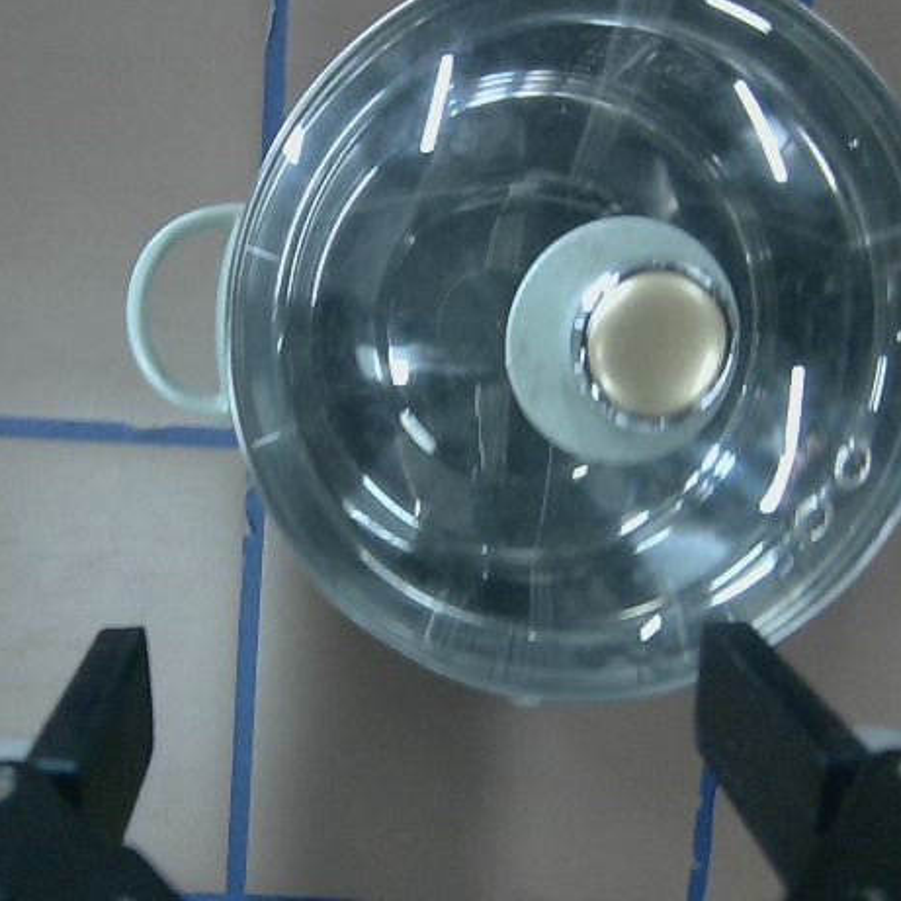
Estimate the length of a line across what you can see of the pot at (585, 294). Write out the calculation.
True size ≈ 23.1 cm
Edge pixels: (303, 558), (882, 83)
Size in the image = √((882 − 303)² + (558 − 83)²) = 749 px
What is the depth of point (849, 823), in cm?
9.3
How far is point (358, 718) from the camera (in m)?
0.44
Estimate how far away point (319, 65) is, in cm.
42.0
